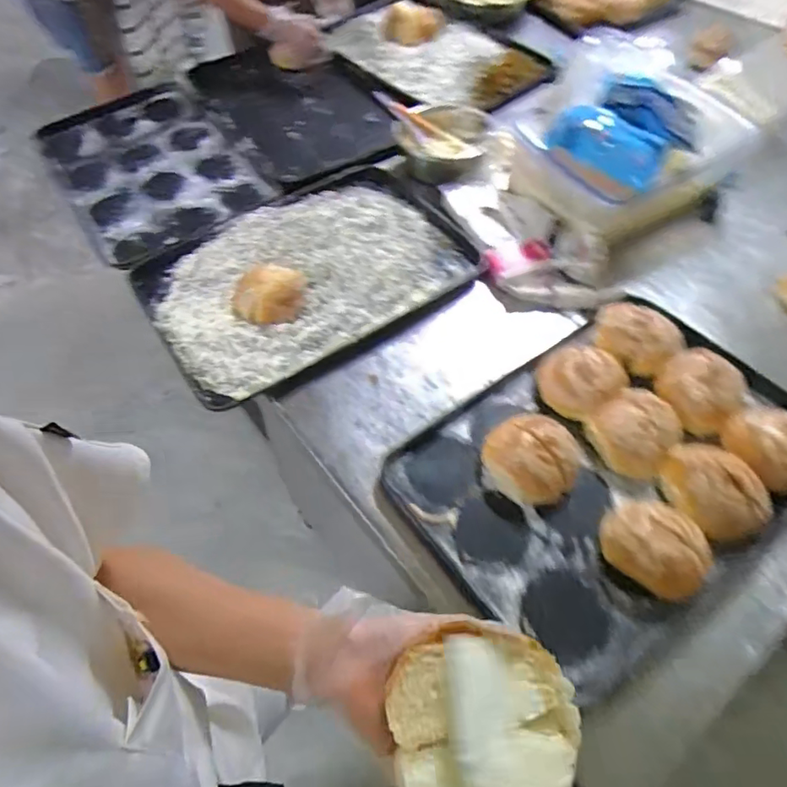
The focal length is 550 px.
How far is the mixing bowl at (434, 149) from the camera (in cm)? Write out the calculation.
Edges: (392, 130), (490, 130)
Actual size ~ 21.2 cm
Size in the image = 490 - 392 = 98 px
Depth = focal length * actual size / size in the image = 550 * 21.2 / 98 = 119.0 cm
